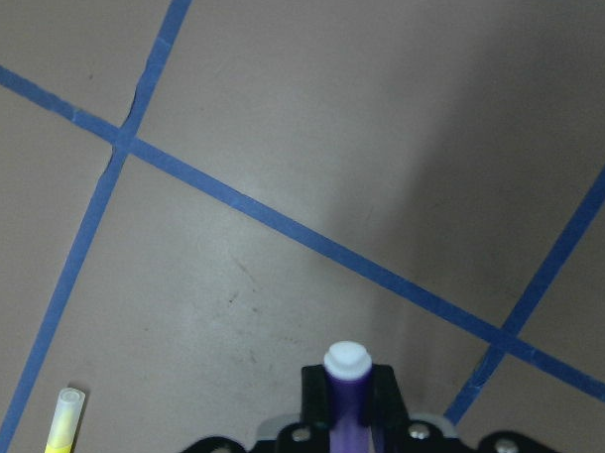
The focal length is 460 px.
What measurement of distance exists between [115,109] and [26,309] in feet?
0.46

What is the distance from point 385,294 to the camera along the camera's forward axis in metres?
0.26

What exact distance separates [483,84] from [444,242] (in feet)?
0.28

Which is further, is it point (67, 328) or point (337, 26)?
point (67, 328)

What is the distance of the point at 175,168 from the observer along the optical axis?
0.26 m

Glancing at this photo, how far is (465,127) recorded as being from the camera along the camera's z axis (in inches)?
9.43

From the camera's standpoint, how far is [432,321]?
26.1cm

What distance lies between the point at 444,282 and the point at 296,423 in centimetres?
16.3

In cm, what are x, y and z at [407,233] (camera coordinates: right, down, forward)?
(5.8, 0.4, 25.4)

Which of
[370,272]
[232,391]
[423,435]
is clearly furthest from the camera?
[232,391]

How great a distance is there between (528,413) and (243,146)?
8.87 inches

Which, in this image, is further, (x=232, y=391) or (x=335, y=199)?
(x=232, y=391)

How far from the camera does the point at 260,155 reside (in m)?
0.26

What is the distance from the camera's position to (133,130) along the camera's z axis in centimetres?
26.2

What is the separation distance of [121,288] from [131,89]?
0.385 ft

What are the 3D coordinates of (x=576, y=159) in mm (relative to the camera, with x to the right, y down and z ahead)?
(142, -35, 236)

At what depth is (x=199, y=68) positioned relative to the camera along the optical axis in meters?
0.25

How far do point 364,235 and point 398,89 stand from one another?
0.262 ft

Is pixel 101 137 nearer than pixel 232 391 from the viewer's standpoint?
Yes

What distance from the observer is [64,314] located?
289mm

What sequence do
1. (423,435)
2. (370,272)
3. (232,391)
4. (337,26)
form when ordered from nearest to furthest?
(423,435), (337,26), (370,272), (232,391)

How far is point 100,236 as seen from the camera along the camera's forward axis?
276 mm

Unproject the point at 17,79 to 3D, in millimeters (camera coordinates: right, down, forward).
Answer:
(-162, -84, 264)
